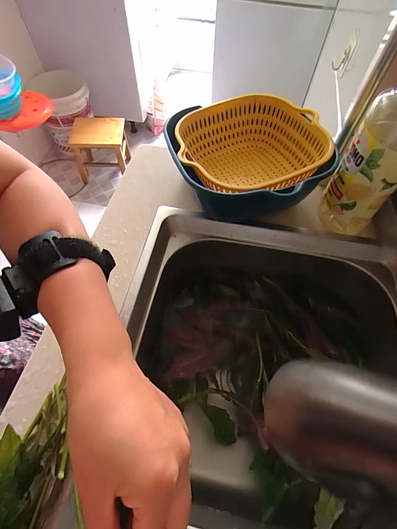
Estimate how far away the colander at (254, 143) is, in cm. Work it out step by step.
Endpoints: (177, 154), (333, 141)
True size ~ 28.0 cm
Apparent size = sqrt((333 - 177)**2 + (154 - 141)**2) = 157 px
Focal length ~ 270 px
Distance from the camera = focal length * true size / apparent size = 270 * 28.0 / 157 = 48.2 cm
